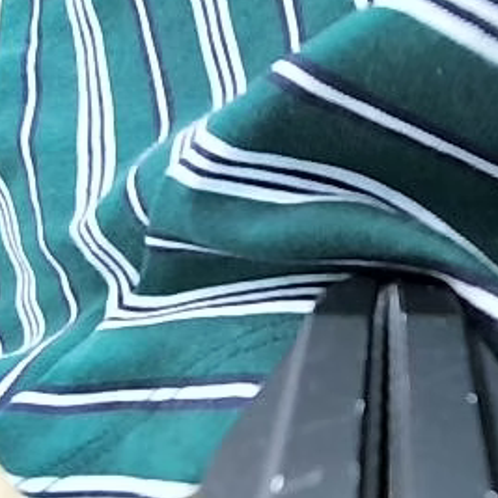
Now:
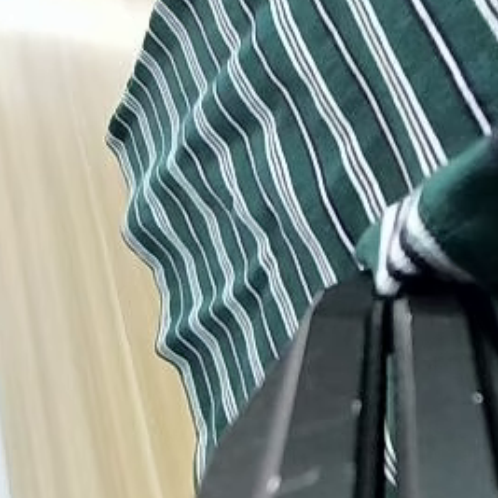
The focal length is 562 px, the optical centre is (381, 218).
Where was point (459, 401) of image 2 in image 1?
on the gripper
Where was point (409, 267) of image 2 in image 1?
moved
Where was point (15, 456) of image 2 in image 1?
out of view
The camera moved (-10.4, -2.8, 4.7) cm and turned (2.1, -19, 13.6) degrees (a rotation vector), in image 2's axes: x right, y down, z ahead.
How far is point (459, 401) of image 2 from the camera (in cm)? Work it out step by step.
Match in image 1: it moves with the camera, so can't triangulate
Depth by eye ≈ 5.8 cm
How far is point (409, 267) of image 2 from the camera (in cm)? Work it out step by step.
Match in image 1: it moved, so can't triangulate
Depth by eye ≈ 7.5 cm
